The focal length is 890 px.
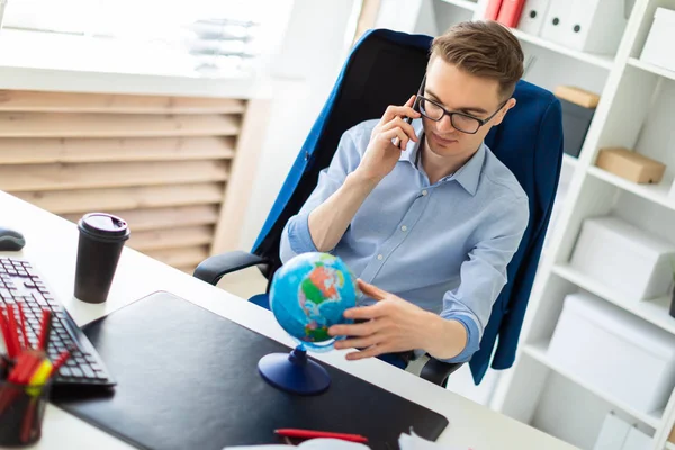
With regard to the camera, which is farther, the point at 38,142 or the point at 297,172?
the point at 38,142

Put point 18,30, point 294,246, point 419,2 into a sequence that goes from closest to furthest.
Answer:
point 294,246
point 18,30
point 419,2

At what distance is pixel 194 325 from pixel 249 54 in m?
1.81

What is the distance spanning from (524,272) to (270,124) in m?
1.54

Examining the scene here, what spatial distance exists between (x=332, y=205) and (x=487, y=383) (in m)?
1.59

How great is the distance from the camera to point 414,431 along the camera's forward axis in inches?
53.7

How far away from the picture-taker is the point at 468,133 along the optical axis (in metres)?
1.77

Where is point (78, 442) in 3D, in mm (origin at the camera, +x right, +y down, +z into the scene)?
(-330, 277, 1135)

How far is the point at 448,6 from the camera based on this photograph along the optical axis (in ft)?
11.3

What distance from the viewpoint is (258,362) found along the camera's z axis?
1.42 metres

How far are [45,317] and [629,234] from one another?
2.19 metres

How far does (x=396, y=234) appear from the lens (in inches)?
76.8

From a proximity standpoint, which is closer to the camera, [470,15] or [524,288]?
[524,288]

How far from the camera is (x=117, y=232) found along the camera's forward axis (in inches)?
56.6

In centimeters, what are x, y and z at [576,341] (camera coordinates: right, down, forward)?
(79, 39, 296)

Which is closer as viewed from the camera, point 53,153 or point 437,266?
point 437,266

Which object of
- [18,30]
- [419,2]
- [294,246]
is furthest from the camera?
[419,2]

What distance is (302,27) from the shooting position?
10.7 ft

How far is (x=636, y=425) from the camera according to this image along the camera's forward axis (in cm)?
303

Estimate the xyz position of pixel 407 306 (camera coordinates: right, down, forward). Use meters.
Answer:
(0.12, 0.13, 1.47)

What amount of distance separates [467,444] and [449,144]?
651 mm

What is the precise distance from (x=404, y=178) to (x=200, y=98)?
4.10 ft

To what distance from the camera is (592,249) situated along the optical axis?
292cm
